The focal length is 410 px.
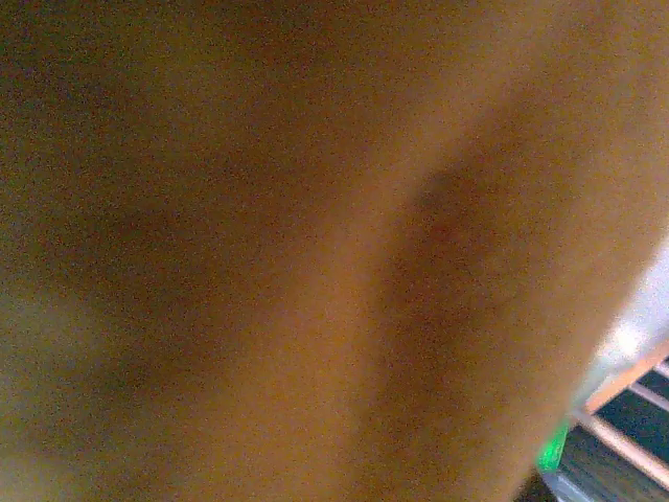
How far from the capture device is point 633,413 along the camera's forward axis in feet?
1.50

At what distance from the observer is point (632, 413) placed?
0.46 meters

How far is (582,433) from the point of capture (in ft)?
1.84

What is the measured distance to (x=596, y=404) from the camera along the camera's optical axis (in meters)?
0.49

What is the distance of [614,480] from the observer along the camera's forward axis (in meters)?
0.58

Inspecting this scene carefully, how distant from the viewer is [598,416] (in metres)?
0.51

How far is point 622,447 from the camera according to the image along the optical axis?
514 millimetres

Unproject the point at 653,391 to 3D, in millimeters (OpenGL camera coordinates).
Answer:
(324, -139, -413)

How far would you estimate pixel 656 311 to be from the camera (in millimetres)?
347

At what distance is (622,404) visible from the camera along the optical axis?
1.513 ft
